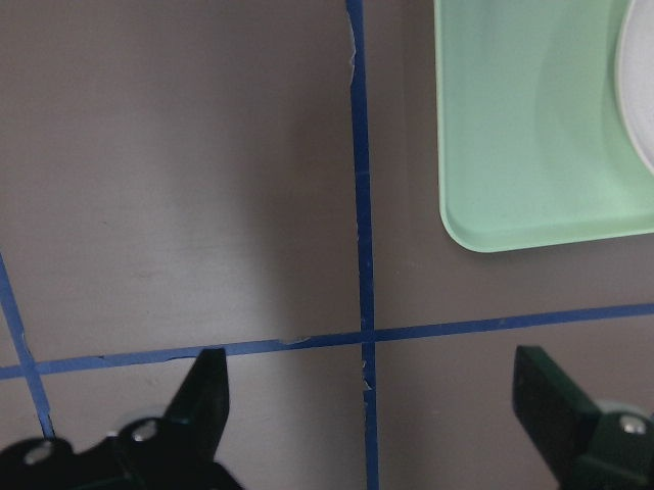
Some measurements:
(1) Can you tell me the distance from the gripper's fingers to the tray at column 542, row 168 (mm)? Reply in plain English.
Solution: I estimate 224 mm.
